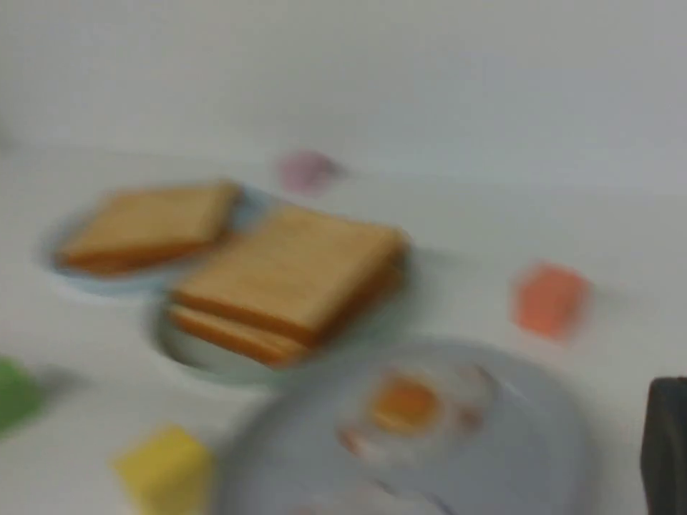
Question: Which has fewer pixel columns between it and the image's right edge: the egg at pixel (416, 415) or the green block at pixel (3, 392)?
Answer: the egg

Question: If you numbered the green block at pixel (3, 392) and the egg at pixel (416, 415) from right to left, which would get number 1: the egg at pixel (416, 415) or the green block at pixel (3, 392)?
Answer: the egg

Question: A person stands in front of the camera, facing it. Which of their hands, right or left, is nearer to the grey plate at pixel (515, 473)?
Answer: left

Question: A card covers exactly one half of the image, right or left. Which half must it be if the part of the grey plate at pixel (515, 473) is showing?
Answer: left

